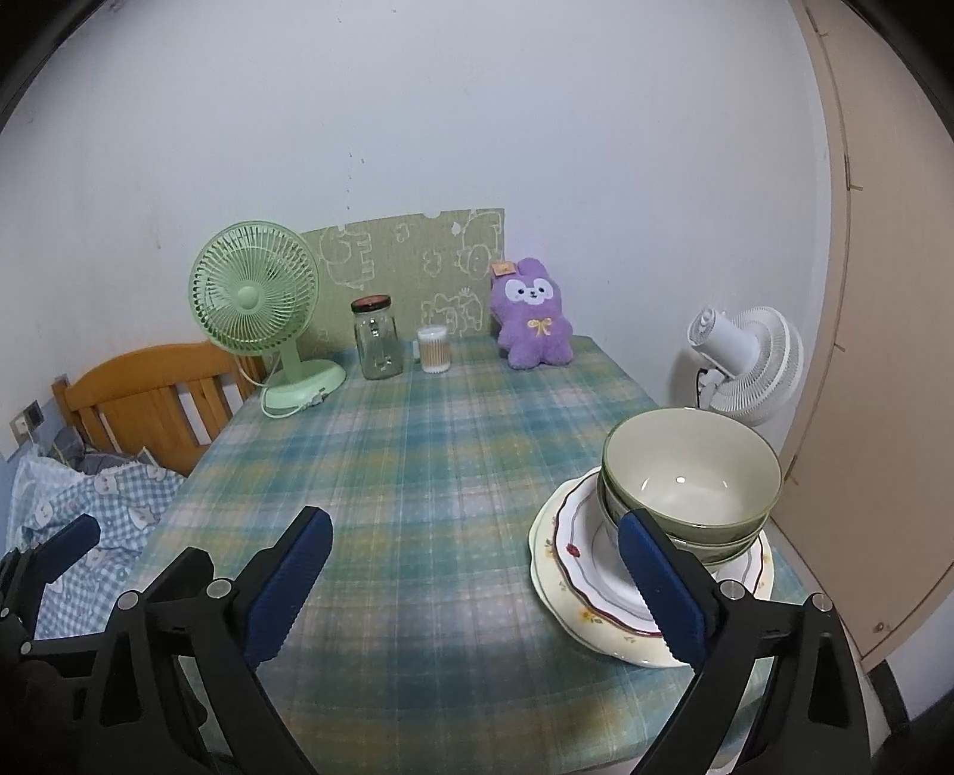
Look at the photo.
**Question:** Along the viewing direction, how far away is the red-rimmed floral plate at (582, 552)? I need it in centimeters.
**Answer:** Looks like 25.1 cm.

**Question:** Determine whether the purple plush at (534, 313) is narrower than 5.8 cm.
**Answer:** No

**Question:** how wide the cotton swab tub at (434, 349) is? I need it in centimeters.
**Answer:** About 6.6 cm across.

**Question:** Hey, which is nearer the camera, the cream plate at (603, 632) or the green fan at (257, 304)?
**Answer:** Should be the cream plate.

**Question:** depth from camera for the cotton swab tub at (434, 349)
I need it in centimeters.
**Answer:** I'd say 62.7 cm.

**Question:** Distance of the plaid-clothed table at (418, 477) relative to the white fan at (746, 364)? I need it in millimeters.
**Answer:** ~696 mm

